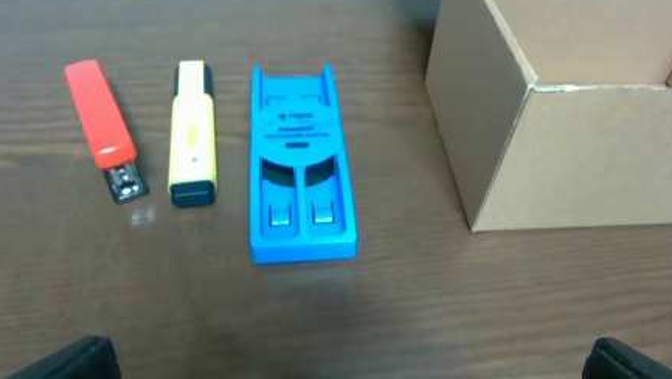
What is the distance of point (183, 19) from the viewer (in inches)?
15.88

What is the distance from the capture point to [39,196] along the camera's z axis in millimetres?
279

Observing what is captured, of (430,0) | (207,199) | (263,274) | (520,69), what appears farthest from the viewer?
(430,0)

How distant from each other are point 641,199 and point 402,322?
144 mm

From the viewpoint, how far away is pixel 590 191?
25.4 centimetres

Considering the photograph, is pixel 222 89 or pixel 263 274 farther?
pixel 222 89

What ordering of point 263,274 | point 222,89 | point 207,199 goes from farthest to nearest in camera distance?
point 222,89 → point 207,199 → point 263,274

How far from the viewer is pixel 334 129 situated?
284 millimetres

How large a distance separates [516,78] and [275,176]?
13.2 cm

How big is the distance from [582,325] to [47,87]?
355 mm

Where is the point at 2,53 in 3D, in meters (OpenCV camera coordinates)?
(-0.240, -0.098, 0.363)

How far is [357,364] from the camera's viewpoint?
0.736 feet

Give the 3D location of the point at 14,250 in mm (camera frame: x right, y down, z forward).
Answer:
(-162, 31, 255)

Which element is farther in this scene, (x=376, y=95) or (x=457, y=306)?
(x=376, y=95)

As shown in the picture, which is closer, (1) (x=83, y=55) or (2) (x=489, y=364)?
(2) (x=489, y=364)

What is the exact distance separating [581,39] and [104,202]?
319 mm

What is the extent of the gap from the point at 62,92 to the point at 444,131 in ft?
0.830

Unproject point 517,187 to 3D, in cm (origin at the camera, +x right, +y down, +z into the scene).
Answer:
(9.0, -0.1, 24.9)

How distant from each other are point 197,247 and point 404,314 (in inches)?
4.33

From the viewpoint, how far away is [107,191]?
0.929 ft

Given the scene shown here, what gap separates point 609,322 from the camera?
24.3cm

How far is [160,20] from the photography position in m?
0.400

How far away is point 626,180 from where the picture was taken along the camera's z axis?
0.815 feet
